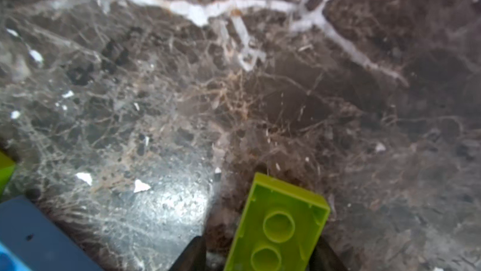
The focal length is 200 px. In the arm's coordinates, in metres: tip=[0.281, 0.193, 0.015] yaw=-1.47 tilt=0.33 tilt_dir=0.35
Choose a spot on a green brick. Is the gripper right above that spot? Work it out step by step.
Green brick: pixel (286, 212)
Going straight down, the gripper lands at: (253, 246)
Offset right in the image ~ 0.014 m
Offset up in the image ~ 0.022 m
Image right, in the arm's axes = (cos(yaw), sin(yaw)) = (cos(-1.47), sin(-1.47)) = (0.101, -0.995)
Image up, in the arm's axes = (-sin(yaw), cos(yaw)) = (0.995, 0.101)
Move = offset right * image right + offset up * image up = 0.014 * (0.101, -0.995) + 0.022 * (0.995, 0.101) = (0.023, -0.012) m
Target = tip + move = (0.281, 0.193) + (0.023, -0.012) = (0.304, 0.181) m
Length of the move = sqrt(0.023**2 + (-0.012)**2) = 0.026 m
Lined up (within 0.02 m)? 0.026 >= 0.02, so no
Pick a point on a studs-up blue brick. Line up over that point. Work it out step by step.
Studs-up blue brick: pixel (31, 267)
Going straight down, the gripper lands at: (253, 246)
Offset right in the image ~ -0.096 m
Offset up in the image ~ -0.003 m
Image right, in the arm's axes = (cos(yaw), sin(yaw)) = (cos(-1.47), sin(-1.47)) = (0.101, -0.995)
Image up, in the arm's axes = (-sin(yaw), cos(yaw)) = (0.995, 0.101)
Move = offset right * image right + offset up * image up = -0.096 * (0.101, -0.995) + (-0.003) * (0.995, 0.101) = (-0.013, 0.095) m
Target = tip + move = (0.281, 0.193) + (-0.013, 0.095) = (0.268, 0.288) m
Length of the move = sqrt((-0.013)**2 + 0.095**2) = 0.096 m
Lined up already (within 0.02 m)? 0.096 >= 0.02, so no
